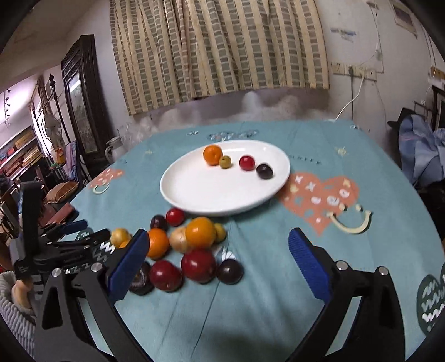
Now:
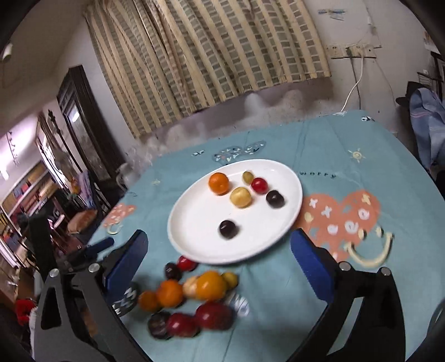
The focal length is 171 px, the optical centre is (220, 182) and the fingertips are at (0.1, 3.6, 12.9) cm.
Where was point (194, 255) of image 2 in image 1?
[184, 206]
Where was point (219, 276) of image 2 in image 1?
[209, 222]
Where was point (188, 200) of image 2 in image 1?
[182, 164]
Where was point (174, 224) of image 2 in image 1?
[166, 182]
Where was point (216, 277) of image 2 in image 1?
[207, 223]
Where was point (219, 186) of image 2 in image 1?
[213, 156]
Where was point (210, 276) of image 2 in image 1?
[201, 222]
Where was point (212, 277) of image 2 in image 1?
[202, 222]
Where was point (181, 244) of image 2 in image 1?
[171, 198]
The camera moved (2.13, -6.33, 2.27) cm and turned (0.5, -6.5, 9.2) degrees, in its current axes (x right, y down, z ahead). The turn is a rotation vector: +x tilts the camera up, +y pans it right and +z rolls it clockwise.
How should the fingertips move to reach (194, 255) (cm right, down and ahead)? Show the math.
Match in image 1: (184, 206)
Lens distortion: too large to triangulate
Depth by eye ≈ 24.0 cm
Right of the camera ≈ -3.9 cm
Down from the camera ≈ 11.1 cm
Offset = (right, down, depth) - fingertips = (-3.9, 11.1, 24.0) - (0.1, 3.6, 12.9) = (-4.0, 7.5, 11.1) cm
Between the fingers? no
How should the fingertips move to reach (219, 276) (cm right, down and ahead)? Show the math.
Match in image 1: (209, 222)
Lens distortion: too large to triangulate
Depth by eye ≈ 18.4 cm
Right of the camera ≈ -0.2 cm
Down from the camera ≈ 11.3 cm
Offset = (right, down, depth) - fingertips = (-0.2, 11.3, 18.4) - (0.1, 3.6, 12.9) = (-0.3, 7.7, 5.5) cm
Between the fingers? no
